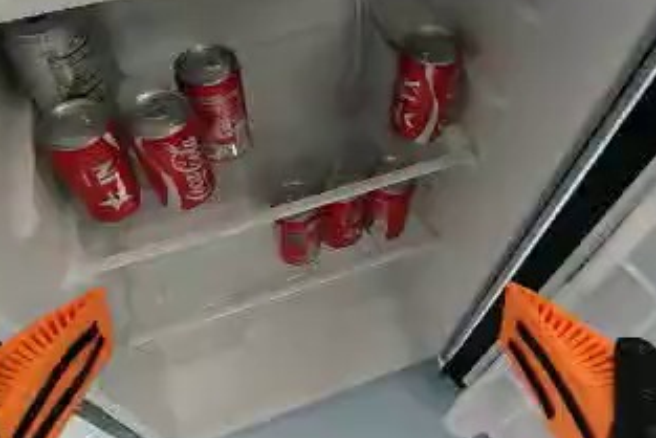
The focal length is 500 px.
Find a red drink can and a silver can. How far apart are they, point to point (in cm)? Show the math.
Red drink can: pixel (164, 128), depth ≈ 38.8 cm
Silver can: pixel (57, 49), depth ≈ 38.4 cm
Difference in the image plane ≈ 10.2 cm
Depth difference = 38.8 - 38.4 = 0.4 cm
Distance = √(difference in the image plane² + depth difference²) = √(10.2² + 0.4²) = 10.2 cm
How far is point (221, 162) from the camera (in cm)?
49.8
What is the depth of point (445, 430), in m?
0.69
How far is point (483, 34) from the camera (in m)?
0.43
